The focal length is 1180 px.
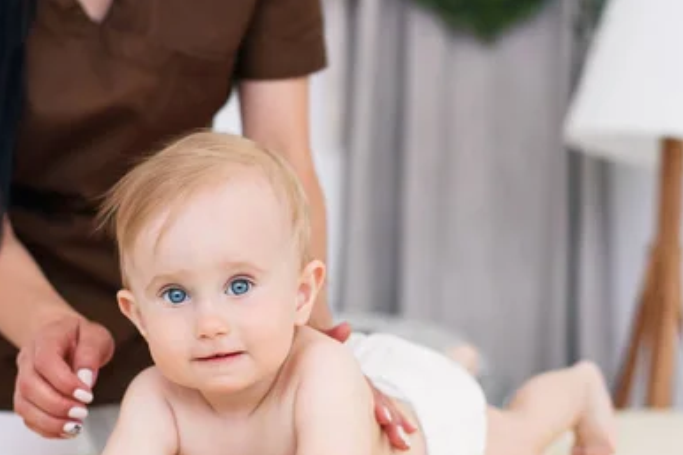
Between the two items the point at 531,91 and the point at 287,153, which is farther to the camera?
the point at 531,91

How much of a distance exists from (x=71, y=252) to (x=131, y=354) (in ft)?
0.43

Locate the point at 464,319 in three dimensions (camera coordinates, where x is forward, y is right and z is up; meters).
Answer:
(3.40, 0.35, -0.26)

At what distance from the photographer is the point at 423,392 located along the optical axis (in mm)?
1100

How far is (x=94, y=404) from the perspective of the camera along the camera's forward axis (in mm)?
1303

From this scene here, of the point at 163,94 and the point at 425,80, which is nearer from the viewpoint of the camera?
the point at 163,94

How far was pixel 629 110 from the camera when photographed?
2.60 meters

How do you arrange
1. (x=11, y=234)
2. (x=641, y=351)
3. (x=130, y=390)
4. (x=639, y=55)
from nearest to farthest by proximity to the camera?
(x=130, y=390) → (x=11, y=234) → (x=639, y=55) → (x=641, y=351)

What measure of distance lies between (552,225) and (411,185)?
41cm

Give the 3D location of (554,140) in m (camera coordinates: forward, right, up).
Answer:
(3.35, 0.60, 0.24)

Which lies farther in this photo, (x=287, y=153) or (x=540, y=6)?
(x=540, y=6)

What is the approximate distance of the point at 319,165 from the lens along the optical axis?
3.63 meters

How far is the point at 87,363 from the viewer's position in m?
0.93

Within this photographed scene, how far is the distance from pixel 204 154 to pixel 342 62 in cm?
266

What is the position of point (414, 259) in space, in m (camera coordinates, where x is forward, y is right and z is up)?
(3.38, 0.21, -0.09)

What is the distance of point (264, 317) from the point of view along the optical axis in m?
0.83

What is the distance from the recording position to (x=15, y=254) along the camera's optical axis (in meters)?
1.20

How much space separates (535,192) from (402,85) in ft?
1.62

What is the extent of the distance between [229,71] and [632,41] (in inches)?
60.7

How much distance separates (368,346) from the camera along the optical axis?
1.20 m

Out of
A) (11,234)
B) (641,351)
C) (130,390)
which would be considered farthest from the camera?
(641,351)

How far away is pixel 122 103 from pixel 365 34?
2.16 m

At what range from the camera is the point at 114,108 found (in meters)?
1.24
